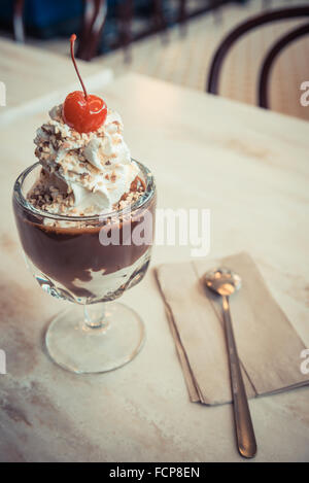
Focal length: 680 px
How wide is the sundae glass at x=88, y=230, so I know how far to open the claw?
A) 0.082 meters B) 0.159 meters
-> A
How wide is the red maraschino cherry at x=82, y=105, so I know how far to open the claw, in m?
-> 0.025 meters
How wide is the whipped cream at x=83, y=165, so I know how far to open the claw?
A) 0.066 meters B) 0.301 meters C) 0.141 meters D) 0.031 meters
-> A
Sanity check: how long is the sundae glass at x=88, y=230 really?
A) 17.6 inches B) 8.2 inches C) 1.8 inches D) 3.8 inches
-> B
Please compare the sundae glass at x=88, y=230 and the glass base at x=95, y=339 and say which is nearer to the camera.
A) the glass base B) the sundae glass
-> B
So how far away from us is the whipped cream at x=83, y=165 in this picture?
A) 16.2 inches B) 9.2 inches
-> A
